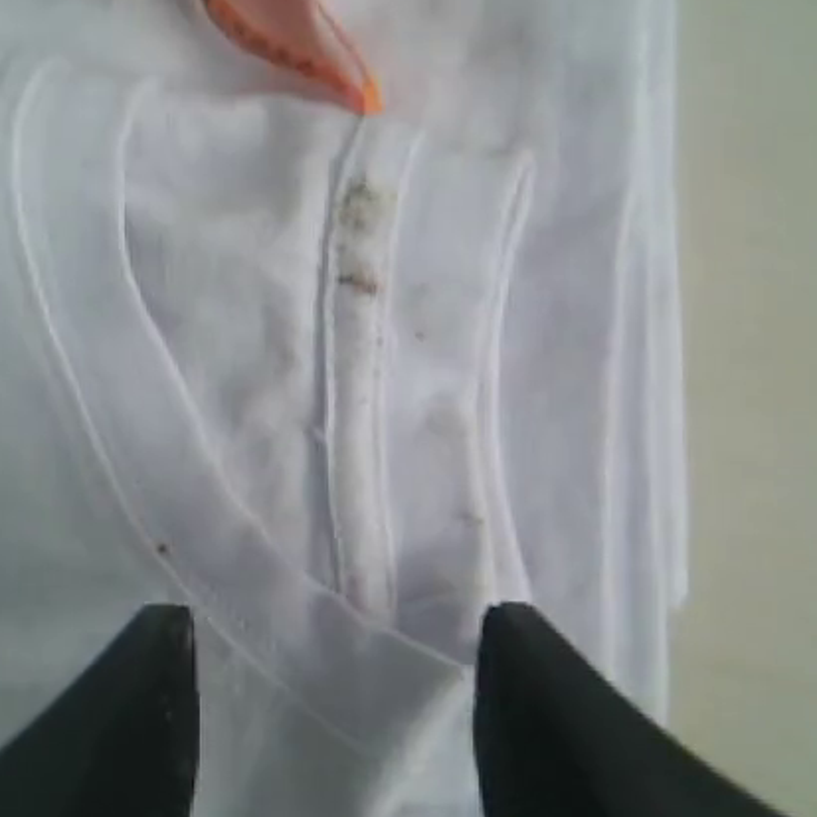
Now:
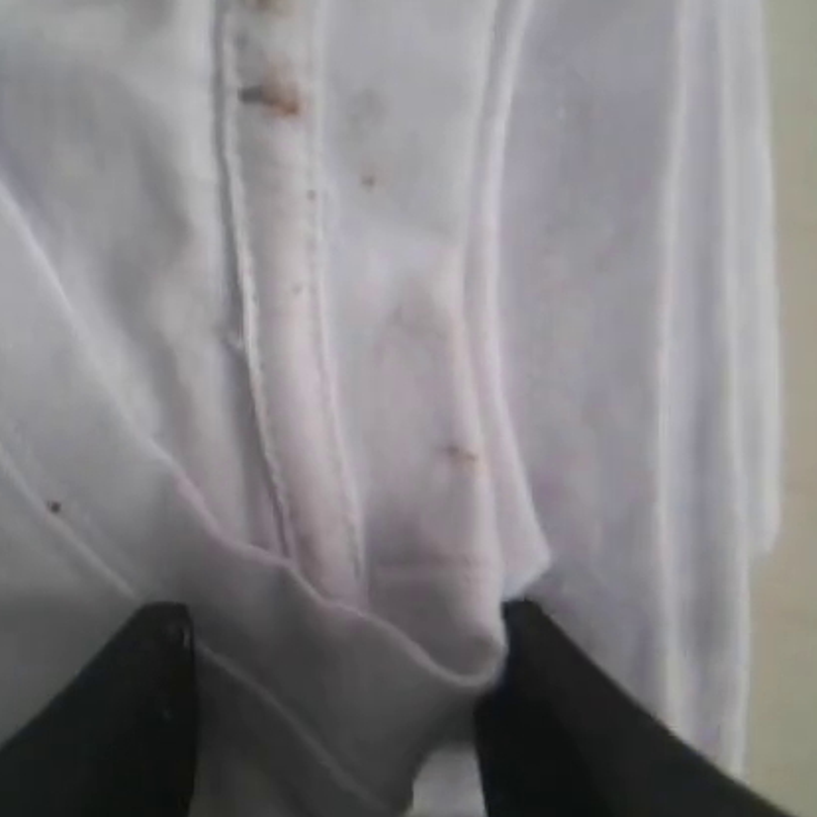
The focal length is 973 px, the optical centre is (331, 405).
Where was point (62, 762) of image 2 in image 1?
on the gripper
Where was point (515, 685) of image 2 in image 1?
on the gripper
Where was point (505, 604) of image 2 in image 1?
moved
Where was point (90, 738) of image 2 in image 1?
on the gripper
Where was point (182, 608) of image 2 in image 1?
on the gripper
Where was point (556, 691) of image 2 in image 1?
on the gripper
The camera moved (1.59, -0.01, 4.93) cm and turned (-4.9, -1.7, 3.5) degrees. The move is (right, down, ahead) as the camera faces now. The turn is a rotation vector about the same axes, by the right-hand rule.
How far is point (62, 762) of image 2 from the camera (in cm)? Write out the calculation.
Match in image 1: it moves with the camera, so can't triangulate
Depth ≈ 8.1 cm
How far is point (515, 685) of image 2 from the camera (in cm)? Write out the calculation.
Match in image 1: it moves with the camera, so can't triangulate
Depth ≈ 10.1 cm
